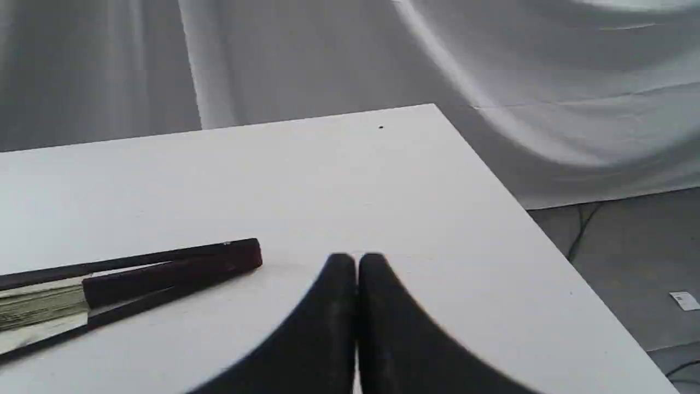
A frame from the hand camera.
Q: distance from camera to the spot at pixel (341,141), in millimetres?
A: 623 millimetres
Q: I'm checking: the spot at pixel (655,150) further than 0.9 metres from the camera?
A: yes
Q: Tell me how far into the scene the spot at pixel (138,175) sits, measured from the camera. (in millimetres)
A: 576 millimetres
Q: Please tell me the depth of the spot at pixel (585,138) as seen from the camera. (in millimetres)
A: 1395 millimetres
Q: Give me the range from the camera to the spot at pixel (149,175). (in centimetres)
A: 57.5 centimetres
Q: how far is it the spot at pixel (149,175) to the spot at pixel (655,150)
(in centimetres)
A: 143.4 centimetres
